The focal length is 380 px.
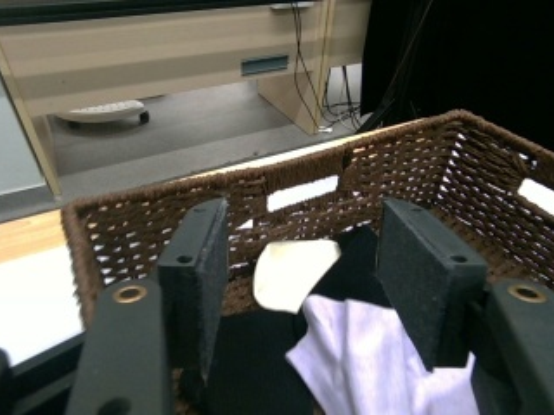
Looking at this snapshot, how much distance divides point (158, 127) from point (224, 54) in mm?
611

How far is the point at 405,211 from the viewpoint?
0.095 meters

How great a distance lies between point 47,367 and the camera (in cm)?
6.0

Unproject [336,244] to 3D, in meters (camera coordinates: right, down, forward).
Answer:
(0.058, 0.036, 0.369)

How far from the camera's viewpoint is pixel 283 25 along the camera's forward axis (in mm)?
1462

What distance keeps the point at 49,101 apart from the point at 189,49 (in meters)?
0.515

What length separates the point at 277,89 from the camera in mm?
1972

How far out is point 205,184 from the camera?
288mm

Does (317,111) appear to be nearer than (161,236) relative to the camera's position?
No

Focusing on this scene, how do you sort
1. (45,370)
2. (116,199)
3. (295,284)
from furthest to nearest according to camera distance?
(295,284) > (116,199) > (45,370)

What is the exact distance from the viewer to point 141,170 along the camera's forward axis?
156.4cm

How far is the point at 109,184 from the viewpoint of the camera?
58.25 inches

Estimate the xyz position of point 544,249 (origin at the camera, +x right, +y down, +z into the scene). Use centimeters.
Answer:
(24.8, 3.9, 35.4)

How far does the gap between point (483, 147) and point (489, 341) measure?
36.3 cm

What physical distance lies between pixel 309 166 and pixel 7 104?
49.10 inches

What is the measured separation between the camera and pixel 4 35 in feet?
3.556

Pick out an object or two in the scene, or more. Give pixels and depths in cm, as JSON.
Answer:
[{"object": "black cloth", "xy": [244, 355], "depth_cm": 28.2}, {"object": "pale lavender cloth", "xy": [374, 355], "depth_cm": 25.8}, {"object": "cream cloth", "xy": [291, 267], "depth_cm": 33.9}]

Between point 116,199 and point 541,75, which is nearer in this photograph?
point 116,199
